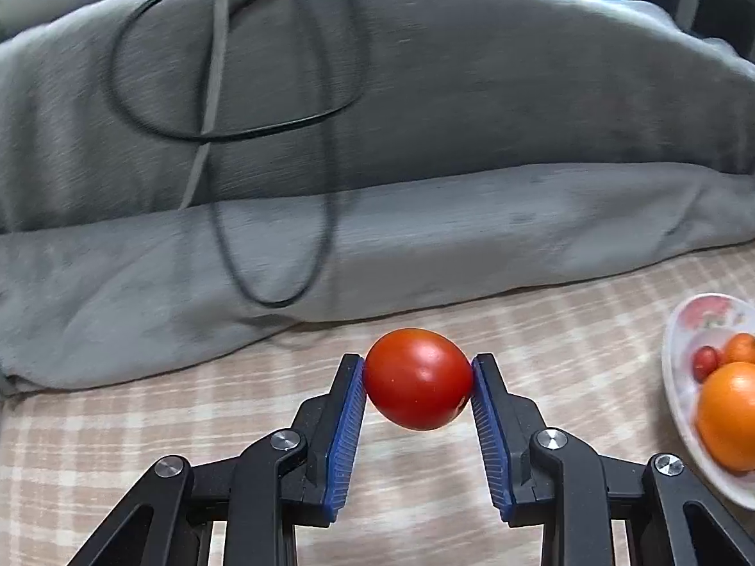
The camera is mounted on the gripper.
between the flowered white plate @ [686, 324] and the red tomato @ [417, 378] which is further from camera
the flowered white plate

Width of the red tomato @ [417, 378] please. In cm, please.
3.2 cm

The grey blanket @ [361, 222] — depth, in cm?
21.8 cm

